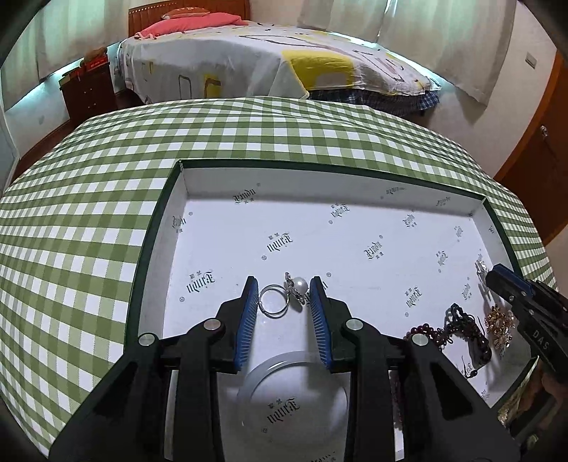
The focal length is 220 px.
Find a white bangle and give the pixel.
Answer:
(291,391)

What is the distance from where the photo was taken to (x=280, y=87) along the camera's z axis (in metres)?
0.334

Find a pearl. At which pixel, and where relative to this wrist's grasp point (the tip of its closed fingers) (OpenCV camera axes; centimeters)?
(273, 300), offset (-0.6, 0.8, -0.5)

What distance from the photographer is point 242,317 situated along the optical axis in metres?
0.079

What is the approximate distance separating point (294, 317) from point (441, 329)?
0.115 metres

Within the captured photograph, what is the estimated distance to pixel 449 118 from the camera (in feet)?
3.486

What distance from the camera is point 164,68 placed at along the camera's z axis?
555mm

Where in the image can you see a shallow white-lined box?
(319,169)

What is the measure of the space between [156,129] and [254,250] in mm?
208

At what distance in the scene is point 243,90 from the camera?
1.276 ft

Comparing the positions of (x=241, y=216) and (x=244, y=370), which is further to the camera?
(x=241, y=216)

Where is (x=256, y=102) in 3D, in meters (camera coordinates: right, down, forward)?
(-0.042, -0.192, 0.291)

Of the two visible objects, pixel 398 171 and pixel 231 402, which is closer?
pixel 231 402

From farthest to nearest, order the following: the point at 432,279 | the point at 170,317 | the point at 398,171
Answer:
the point at 398,171, the point at 432,279, the point at 170,317

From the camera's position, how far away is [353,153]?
224mm

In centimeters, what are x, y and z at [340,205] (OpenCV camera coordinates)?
(4.6, -1.9, 17.6)

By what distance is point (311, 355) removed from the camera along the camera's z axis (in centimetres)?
10.5

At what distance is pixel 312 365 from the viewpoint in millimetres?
105

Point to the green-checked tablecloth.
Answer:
(89, 220)

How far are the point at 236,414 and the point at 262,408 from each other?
1.5 centimetres

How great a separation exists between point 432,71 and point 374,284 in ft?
5.242
